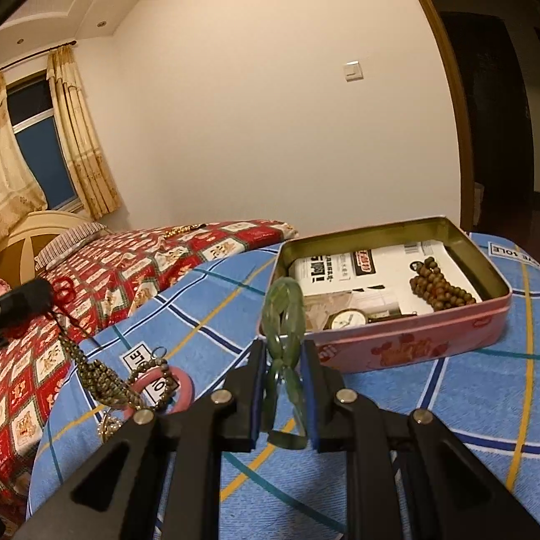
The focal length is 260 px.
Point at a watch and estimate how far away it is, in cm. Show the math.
Pixel: (350, 317)
Endpoints: (326, 322), (365, 315)
Span in pixels = √((365 - 326)² + (322 - 315)²) = 40 px
True span ≈ 3.5 cm
Distance from the camera = focal length · true span / span in pixels = 260 · 3.5 / 40 = 22.8 cm
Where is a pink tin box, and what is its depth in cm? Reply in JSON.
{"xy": [396, 342], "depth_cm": 15.6}
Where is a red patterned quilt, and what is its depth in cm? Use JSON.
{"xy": [119, 271], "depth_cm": 52.3}
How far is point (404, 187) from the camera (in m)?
1.065
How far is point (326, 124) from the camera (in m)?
1.072
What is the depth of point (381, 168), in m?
1.071
